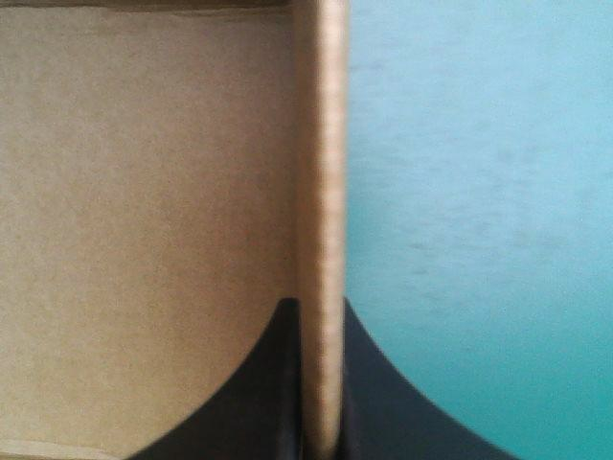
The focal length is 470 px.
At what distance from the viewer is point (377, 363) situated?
0.09 metres

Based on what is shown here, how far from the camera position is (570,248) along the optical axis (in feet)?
0.72

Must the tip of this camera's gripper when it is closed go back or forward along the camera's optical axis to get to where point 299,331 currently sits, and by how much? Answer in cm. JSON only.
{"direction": "back", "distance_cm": 2.3}

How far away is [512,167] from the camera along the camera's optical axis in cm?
21.2

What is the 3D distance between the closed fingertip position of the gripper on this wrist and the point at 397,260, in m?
0.10

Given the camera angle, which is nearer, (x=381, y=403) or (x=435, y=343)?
(x=381, y=403)

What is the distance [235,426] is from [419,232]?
0.16 metres

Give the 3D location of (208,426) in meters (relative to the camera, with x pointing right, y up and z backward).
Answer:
(-0.014, -0.031, -0.067)

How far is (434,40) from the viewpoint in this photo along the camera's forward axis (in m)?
0.20

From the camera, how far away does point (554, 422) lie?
23.2 cm

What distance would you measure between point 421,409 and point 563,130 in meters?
0.18

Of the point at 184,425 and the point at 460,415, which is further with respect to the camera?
the point at 460,415

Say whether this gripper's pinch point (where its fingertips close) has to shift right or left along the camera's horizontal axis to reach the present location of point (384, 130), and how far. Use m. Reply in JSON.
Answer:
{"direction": "right", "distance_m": 0.033}

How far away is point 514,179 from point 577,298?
2.55 inches

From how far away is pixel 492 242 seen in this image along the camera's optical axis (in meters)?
0.22

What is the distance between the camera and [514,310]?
22.3cm

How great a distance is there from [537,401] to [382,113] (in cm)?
15.7

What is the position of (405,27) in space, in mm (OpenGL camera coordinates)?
(42, 76, -201)

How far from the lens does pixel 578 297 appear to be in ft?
0.73

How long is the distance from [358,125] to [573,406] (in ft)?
0.56

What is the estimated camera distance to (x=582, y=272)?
221mm

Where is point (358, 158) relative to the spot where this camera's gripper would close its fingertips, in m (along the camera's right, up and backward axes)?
(0.022, 0.054, -0.087)

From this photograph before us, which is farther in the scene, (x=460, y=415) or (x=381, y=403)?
(x=460, y=415)

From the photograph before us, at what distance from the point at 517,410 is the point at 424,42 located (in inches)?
7.00

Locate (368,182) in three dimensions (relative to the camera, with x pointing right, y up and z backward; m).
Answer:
(0.028, 0.011, -0.211)
